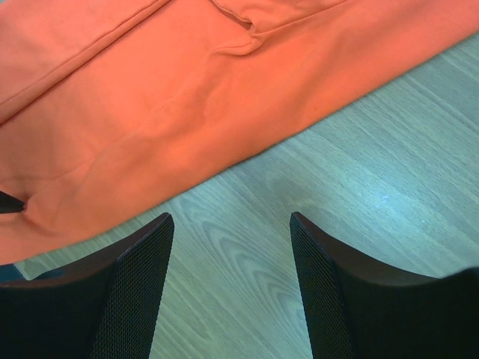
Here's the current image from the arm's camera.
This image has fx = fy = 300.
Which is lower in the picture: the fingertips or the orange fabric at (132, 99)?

In the picture, the fingertips appear lower than the orange fabric at (132, 99).

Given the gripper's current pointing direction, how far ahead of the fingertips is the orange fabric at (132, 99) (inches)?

About 6.1 inches, forward only.

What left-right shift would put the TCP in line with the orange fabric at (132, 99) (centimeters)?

9.6 centimeters left, more or less.

